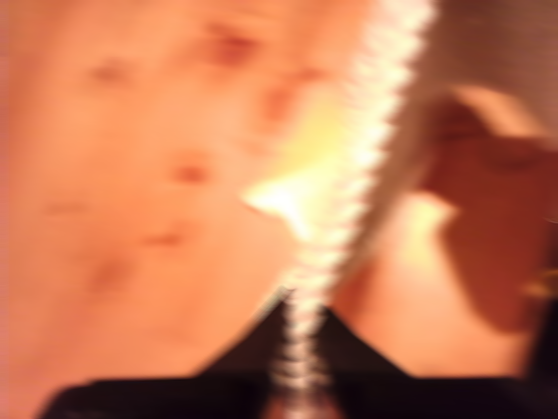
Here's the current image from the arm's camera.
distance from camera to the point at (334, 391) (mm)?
80

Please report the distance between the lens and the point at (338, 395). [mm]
77

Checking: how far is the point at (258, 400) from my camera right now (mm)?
72

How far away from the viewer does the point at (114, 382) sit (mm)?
58

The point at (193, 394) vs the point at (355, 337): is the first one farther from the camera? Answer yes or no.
No.

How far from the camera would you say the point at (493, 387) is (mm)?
55

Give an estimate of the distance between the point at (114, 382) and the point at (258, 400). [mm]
26

